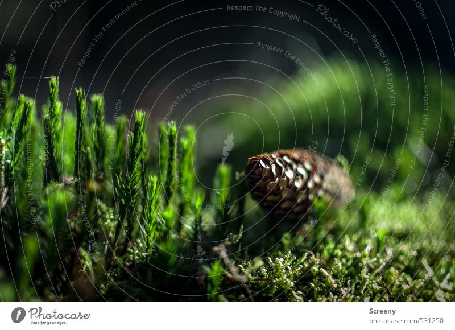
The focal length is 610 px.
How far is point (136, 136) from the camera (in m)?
0.279
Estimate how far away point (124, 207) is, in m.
0.289
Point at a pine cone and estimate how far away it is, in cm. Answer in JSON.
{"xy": [295, 181], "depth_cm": 32.0}
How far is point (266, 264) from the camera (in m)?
0.299
